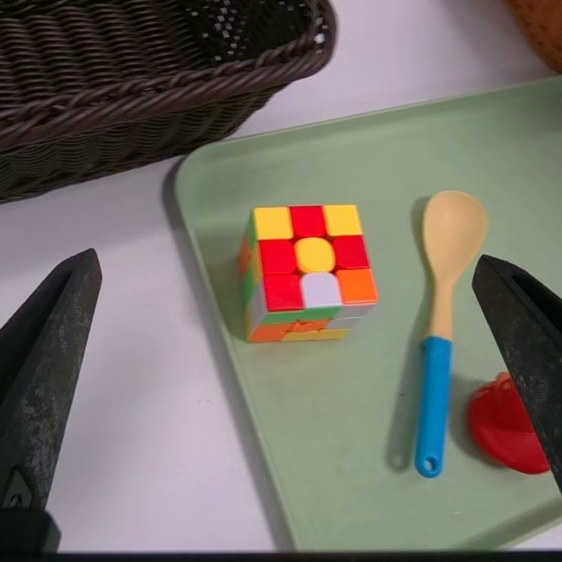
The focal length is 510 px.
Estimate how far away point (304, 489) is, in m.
0.257
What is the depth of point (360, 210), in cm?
32.6
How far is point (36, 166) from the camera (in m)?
0.259
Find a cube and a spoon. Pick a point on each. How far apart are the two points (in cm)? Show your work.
Cube: pixel (307, 283), depth ≈ 23.8 cm
Spoon: pixel (453, 229), depth ≈ 32.1 cm
Gap in the image plane ≈ 10.9 cm
Depth gap = 32.1 - 23.8 = 8.3 cm
Total distance = √(gap in the image plane² + depth gap²) = √(10.9² + 8.3²) = 13.7 cm
